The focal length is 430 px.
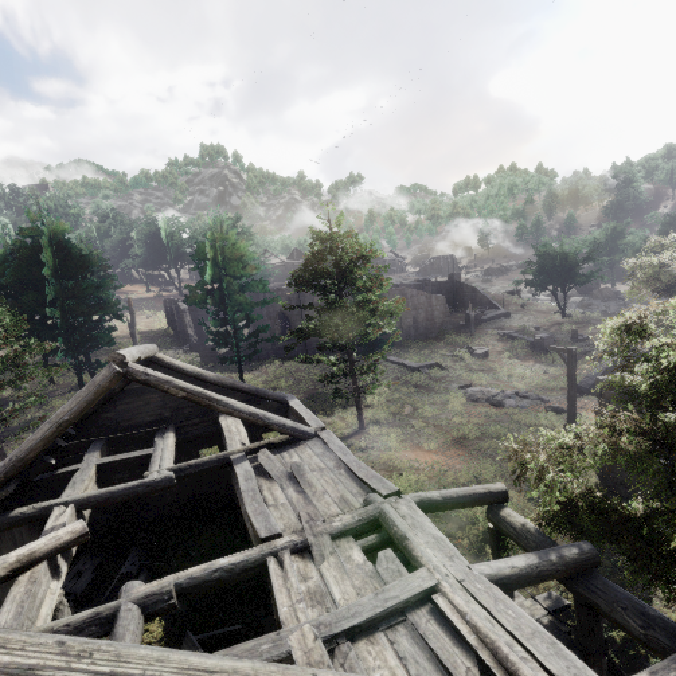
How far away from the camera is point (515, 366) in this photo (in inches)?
1463

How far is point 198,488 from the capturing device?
1599cm

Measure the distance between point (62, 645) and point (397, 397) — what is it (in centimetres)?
2596

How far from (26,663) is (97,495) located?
956 centimetres

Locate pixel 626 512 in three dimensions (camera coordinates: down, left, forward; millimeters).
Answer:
(3722, -6124, 8585)

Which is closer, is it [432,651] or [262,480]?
[432,651]

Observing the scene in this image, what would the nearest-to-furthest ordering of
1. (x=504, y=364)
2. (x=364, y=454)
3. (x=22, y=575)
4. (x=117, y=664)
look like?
(x=117, y=664)
(x=22, y=575)
(x=364, y=454)
(x=504, y=364)

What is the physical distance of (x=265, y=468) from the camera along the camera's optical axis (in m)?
10.3

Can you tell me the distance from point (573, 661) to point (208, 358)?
34789 mm

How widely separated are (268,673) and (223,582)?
4878 mm

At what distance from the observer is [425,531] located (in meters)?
7.00

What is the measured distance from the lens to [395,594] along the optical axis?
18.9ft

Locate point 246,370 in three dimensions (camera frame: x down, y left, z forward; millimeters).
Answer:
(2775, 7304, 34872)

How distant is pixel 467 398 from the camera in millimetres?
27682

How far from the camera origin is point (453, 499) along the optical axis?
8292 millimetres

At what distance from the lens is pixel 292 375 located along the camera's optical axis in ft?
110

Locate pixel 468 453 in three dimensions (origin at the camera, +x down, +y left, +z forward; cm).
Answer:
(553, -617, 1967)

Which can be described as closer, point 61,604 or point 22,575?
point 22,575

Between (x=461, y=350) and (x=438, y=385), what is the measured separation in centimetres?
1148

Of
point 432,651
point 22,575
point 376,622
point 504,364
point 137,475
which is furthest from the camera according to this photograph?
point 504,364

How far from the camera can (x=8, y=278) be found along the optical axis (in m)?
26.3

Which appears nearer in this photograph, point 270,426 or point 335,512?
point 335,512

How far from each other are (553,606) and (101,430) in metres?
14.2
